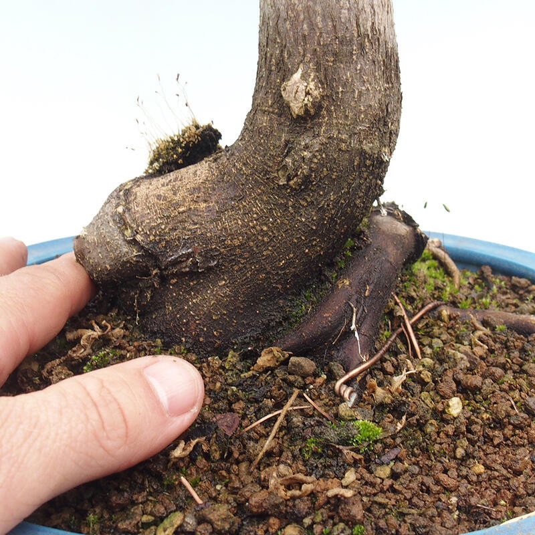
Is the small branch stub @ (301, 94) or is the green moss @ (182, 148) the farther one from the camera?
The green moss
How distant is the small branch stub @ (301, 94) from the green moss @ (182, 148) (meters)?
0.056 m
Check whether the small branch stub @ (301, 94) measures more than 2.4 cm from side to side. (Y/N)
N
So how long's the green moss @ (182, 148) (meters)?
0.026 m
